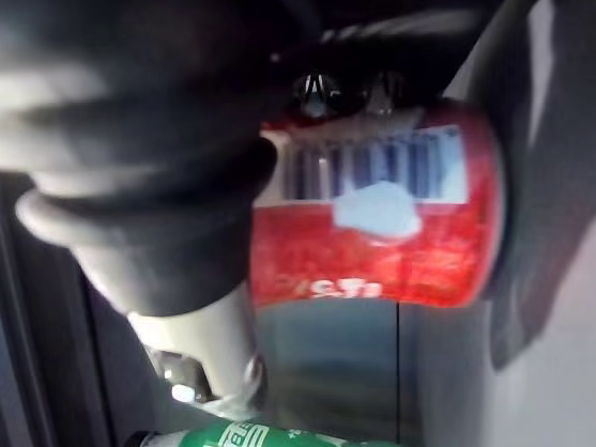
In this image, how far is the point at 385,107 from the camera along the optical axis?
9.4cm

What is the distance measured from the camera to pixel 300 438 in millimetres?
242

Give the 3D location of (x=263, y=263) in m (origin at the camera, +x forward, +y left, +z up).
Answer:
(0.089, 0.010, -0.011)

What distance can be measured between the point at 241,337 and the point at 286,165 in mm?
47

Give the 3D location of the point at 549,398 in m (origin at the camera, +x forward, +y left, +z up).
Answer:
(0.064, -0.049, -0.035)

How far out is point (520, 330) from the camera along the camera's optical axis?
0.079 m

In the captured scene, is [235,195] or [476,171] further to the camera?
[476,171]

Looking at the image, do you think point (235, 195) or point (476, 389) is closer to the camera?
point (235, 195)

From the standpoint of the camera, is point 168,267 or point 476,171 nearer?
point 168,267

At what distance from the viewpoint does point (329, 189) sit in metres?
0.088

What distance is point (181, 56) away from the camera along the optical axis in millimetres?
45

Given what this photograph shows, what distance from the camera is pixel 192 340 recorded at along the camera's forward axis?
0.242 feet

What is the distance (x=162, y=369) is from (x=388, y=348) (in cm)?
30.8

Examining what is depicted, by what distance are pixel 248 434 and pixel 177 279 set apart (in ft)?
0.789

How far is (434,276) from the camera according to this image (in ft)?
0.292

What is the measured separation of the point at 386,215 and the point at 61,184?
0.071m

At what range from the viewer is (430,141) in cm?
8.8

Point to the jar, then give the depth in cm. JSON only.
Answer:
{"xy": [399, 222], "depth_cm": 8.6}
